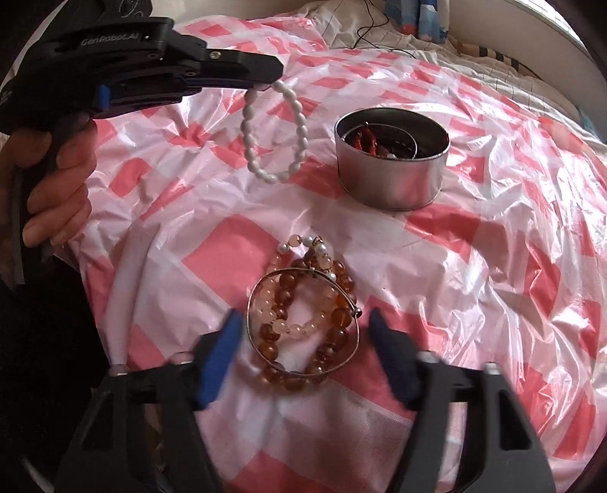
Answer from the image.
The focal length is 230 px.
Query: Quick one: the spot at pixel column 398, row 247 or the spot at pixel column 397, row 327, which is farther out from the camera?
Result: spot at pixel column 398, row 247
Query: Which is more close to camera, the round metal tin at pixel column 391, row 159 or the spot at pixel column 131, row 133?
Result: round metal tin at pixel column 391, row 159
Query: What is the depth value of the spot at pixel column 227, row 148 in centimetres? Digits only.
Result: 24.9
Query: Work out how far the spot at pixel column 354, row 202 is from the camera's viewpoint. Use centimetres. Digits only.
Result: 17.4
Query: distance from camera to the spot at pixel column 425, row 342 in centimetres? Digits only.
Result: 10.9
